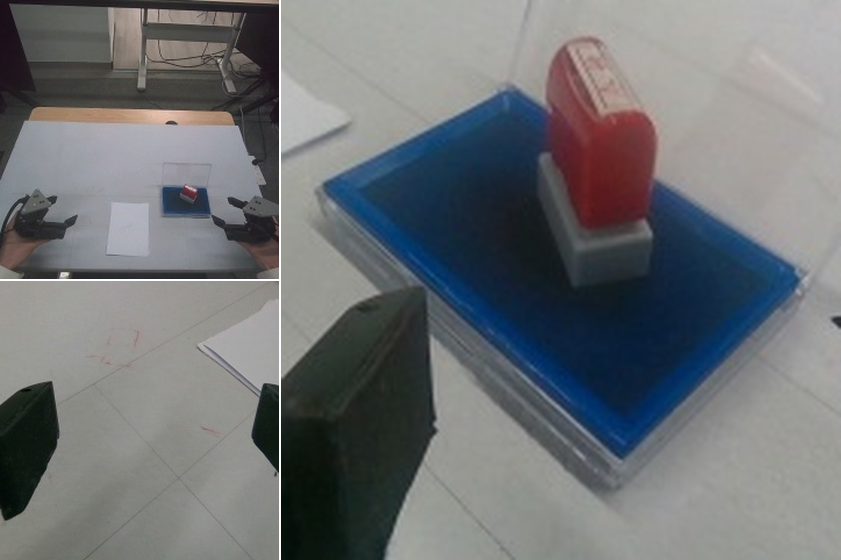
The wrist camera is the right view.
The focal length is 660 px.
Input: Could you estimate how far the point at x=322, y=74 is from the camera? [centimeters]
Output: 28.8 cm
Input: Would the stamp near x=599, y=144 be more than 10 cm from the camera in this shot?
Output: yes
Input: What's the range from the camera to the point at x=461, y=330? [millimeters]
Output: 192 mm
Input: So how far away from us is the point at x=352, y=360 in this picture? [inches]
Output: 3.1 in
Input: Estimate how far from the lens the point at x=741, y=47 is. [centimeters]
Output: 21.7 cm
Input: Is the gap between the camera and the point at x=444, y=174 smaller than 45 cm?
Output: yes
